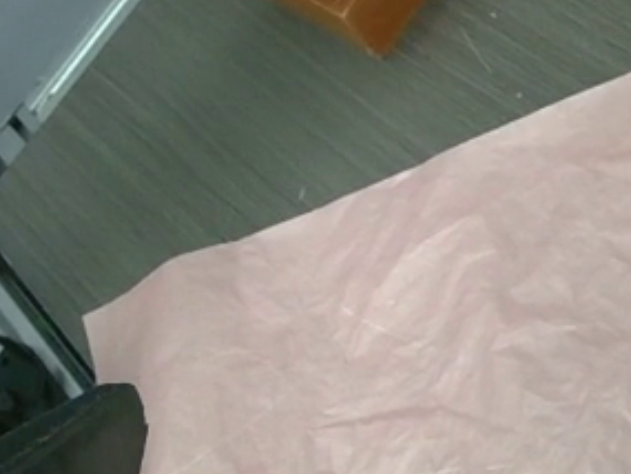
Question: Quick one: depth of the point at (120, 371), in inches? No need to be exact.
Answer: 23

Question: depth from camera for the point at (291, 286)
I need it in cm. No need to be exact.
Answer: 55

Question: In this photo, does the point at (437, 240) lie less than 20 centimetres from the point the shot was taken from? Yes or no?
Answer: No.

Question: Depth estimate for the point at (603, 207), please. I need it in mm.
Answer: 467

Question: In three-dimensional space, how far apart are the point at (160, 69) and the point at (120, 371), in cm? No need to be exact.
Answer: 21

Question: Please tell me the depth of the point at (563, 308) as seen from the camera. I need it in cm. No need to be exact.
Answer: 46

